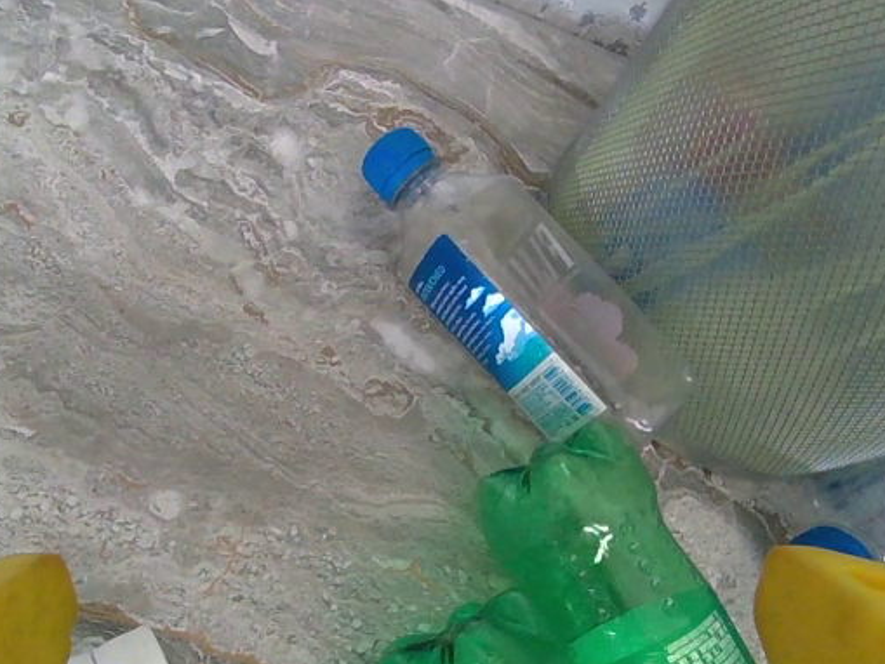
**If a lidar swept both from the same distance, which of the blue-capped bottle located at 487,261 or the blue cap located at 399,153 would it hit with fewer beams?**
The blue cap.

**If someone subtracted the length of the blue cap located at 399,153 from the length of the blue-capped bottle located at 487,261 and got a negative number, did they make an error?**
Yes.

